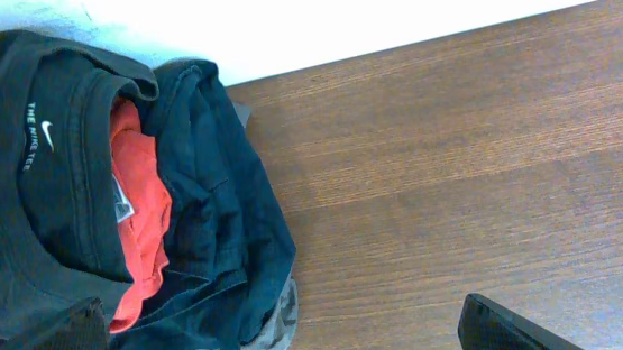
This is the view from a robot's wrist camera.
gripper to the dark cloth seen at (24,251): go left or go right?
Left, that's it.
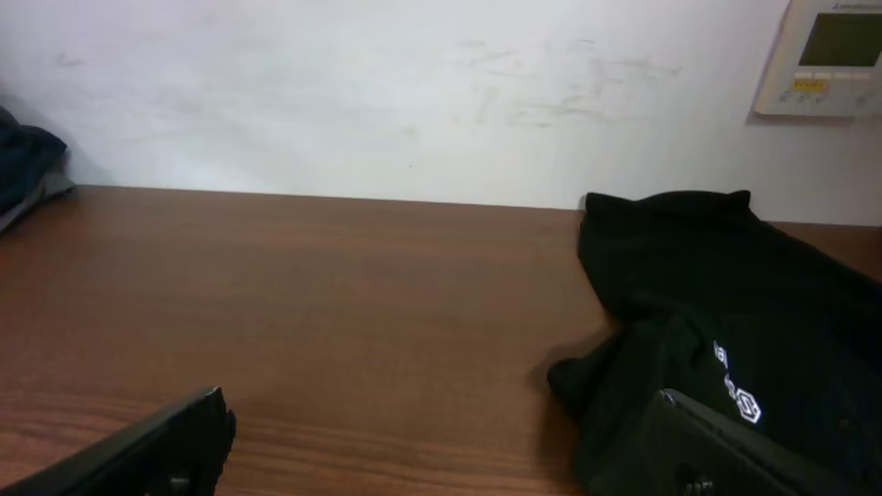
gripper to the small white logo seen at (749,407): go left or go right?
Right, that's it.
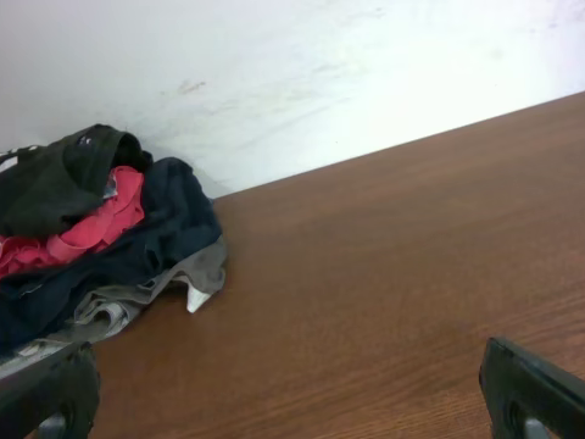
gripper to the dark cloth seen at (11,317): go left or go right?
Left, that's it.
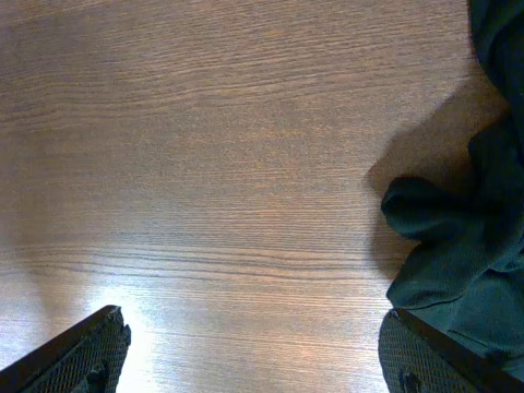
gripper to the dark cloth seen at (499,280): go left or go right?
Right, that's it.
